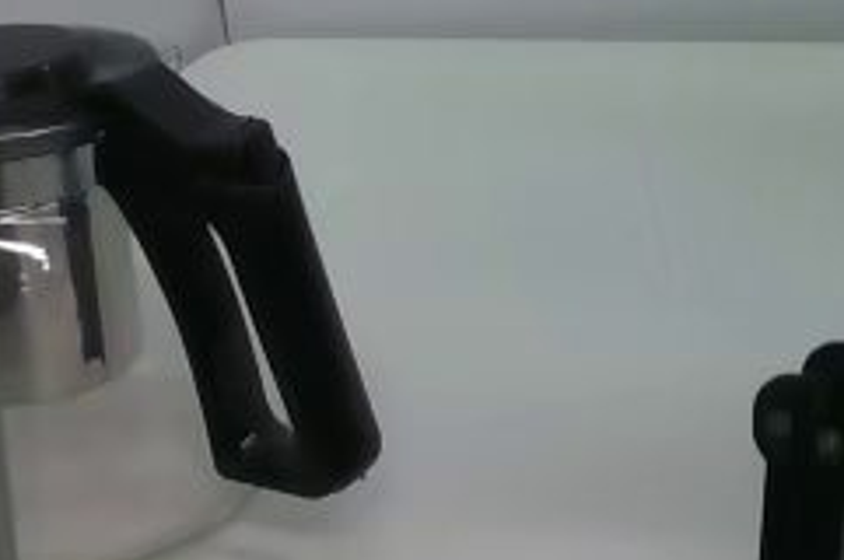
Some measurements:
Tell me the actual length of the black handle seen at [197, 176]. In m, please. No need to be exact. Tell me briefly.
Somewhere around 0.11 meters.
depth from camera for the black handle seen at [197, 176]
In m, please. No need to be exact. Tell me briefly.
Maybe 0.47 meters.
